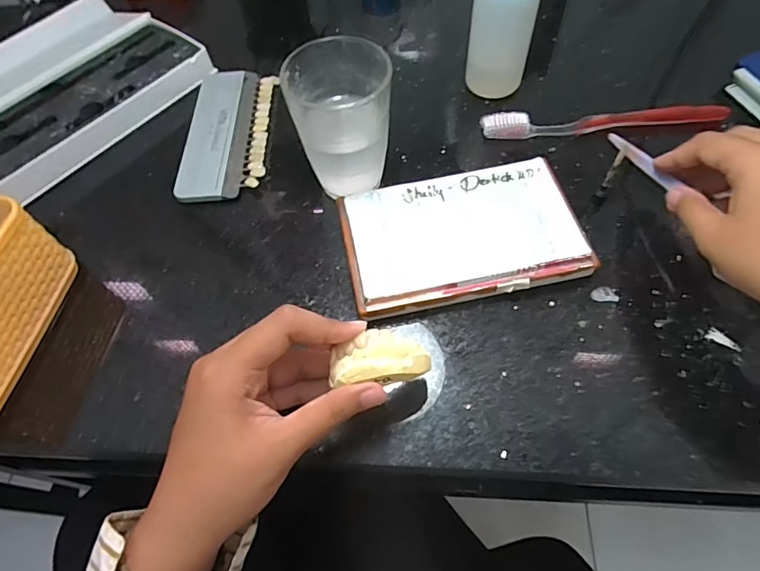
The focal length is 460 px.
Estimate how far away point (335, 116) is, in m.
0.28
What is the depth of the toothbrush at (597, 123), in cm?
36.6
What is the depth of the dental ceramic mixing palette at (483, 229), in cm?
31.1
